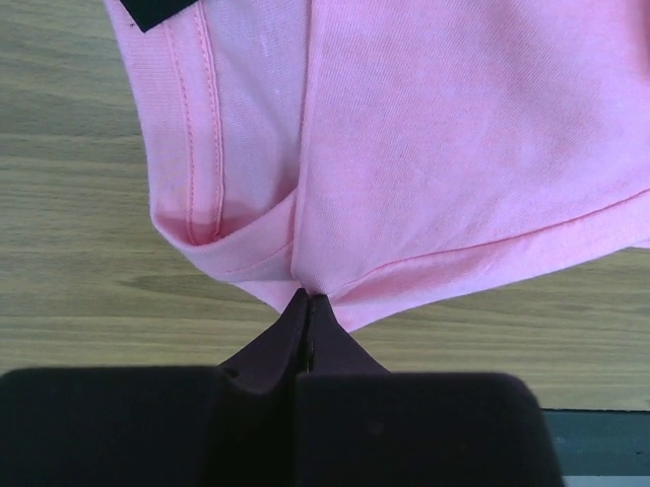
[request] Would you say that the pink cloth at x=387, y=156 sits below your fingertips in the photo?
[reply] No.
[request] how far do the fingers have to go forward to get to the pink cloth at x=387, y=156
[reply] 0.5 in from the fingertips.
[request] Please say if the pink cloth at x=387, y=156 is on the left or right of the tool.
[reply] Right.
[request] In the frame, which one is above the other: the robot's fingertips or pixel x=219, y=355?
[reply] The robot's fingertips appear above pixel x=219, y=355 in the frame.
